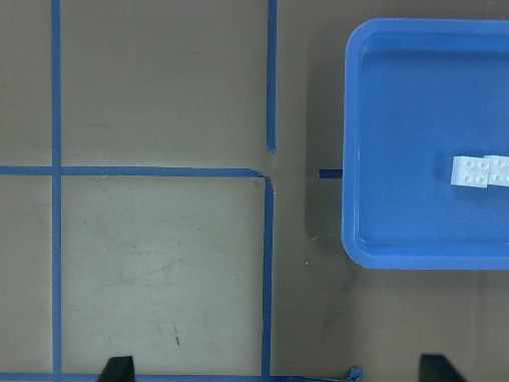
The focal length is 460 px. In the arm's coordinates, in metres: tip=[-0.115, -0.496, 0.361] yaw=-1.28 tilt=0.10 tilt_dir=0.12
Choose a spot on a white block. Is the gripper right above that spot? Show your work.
White block: pixel (471, 170)
Going straight down, the gripper lands at: (251, 240)
Offset right in the image ~ 0.240 m
Offset up in the image ~ 0.072 m
Image right, in the arm's axes = (cos(yaw), sin(yaw)) = (cos(-1.28), sin(-1.28)) = (0.287, -0.958)
Image up, in the arm's axes = (-sin(yaw), cos(yaw)) = (0.958, 0.287)
Move = offset right * image right + offset up * image up = 0.240 * (0.287, -0.958) + 0.072 * (0.958, 0.287) = (0.138, -0.209) m
New position = tip + move = (-0.115, -0.496) + (0.138, -0.209) = (0.023, -0.705) m
Length of the move = sqrt(0.138**2 + (-0.209)**2) = 0.250 m
Lined up (within 0.02 m)? 0.250 >= 0.02, so no
